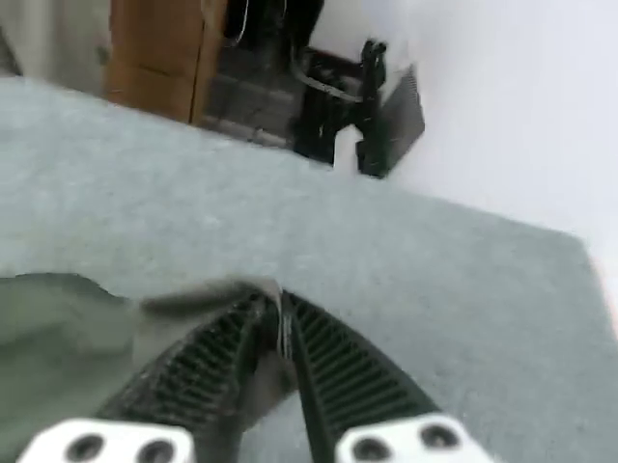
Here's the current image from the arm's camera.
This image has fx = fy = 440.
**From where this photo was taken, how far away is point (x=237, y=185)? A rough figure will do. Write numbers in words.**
Four hundred twenty-four millimetres.

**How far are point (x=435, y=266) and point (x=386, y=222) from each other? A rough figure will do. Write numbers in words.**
Sixty-four millimetres.

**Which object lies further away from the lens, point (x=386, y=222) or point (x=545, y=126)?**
Point (x=545, y=126).

